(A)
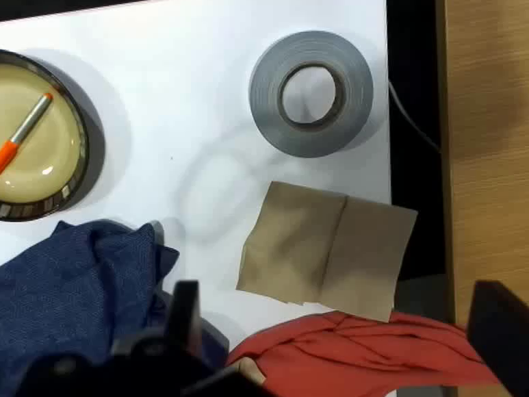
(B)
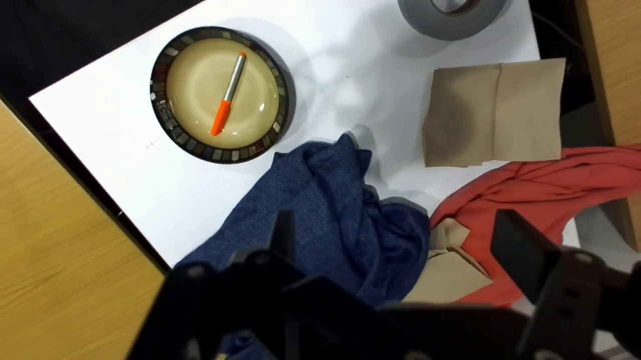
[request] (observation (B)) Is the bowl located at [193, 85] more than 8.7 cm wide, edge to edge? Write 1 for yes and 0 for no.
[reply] 1
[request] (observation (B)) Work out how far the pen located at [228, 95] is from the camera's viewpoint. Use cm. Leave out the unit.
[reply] 57.6
